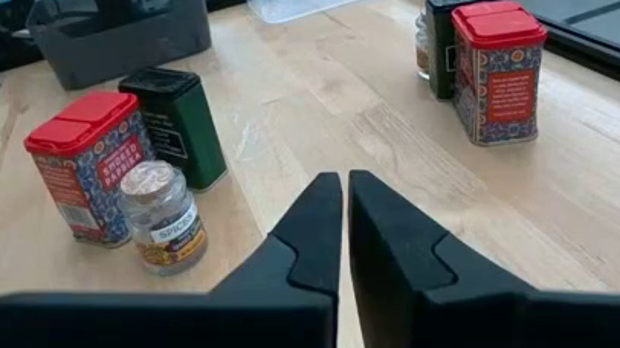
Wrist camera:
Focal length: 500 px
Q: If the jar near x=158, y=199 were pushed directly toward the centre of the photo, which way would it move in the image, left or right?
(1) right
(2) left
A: 1
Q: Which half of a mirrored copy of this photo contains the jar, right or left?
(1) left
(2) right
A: 2
